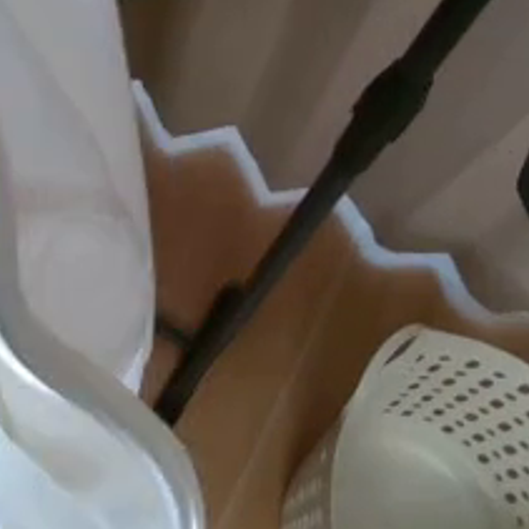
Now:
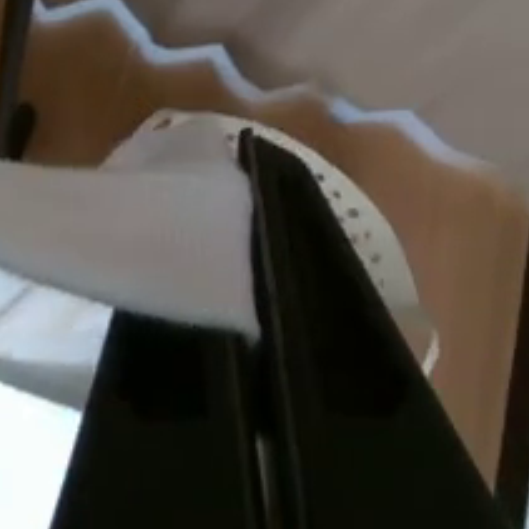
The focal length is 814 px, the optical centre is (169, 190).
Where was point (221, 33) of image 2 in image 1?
[455, 245]
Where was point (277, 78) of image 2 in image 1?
[508, 301]
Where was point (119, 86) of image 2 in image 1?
[332, 282]
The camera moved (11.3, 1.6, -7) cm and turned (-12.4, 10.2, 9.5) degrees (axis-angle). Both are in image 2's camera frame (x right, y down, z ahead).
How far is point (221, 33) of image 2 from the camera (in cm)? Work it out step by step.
In image 1: (455, 245)
Lens distortion: small
Without the rotation = (455, 245) rotated by (12.4, -10.2, -9.5) degrees = (294, 35)
Parallax in x = 294 - 221 = 73 px
Pixels from centre = 294 - 169 = 125 px
Depth = (focal length * move right - pixels from centre * move ahead) / parallax = (814 * 11.3 - 125 * (-7)) / 73 = (9198.2 - (-875)) / 73 = 10073.2 / 73 = 138.0 cm
